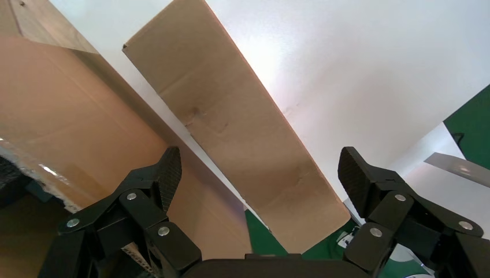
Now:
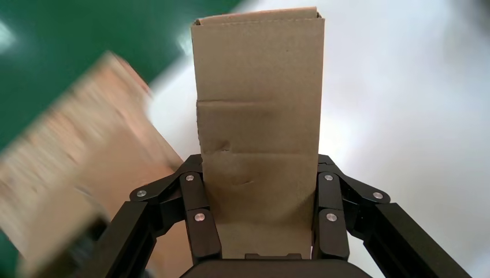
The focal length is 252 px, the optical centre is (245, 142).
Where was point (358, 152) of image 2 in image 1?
[306, 42]
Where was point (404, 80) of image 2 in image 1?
out of view
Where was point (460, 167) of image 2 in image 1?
[407, 65]
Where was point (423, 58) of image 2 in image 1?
out of view
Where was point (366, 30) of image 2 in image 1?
out of view
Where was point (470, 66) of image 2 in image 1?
out of view
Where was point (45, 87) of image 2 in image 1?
out of view
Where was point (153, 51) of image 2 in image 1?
out of view
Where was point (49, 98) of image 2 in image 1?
out of view
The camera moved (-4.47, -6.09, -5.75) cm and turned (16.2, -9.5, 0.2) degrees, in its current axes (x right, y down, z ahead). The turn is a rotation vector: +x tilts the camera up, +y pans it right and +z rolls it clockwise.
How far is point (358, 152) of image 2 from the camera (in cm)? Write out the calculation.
Same point in image 1: (306, 42)
Lens distortion: small
With the camera's turn undone = (306, 42) rotated by (-16.2, 9.5, -0.2) degrees = (347, 115)
Shift in y = 115 − 152 = -37 px
Pixels from centre = 115 − 142 = -27 px
Depth = (focal length × move down − pixels from centre × move ahead) / shift = (252 × (-6.09) − (-27) × (-5.75)) / (-37) = (-1534.68 − 155.25) / (-37) = -1689.93 / (-37) = 45.7 cm
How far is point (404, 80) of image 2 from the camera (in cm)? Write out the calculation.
Same point in image 1: out of view, so can't triangulate
Depth by eye ≈ 45.1 cm
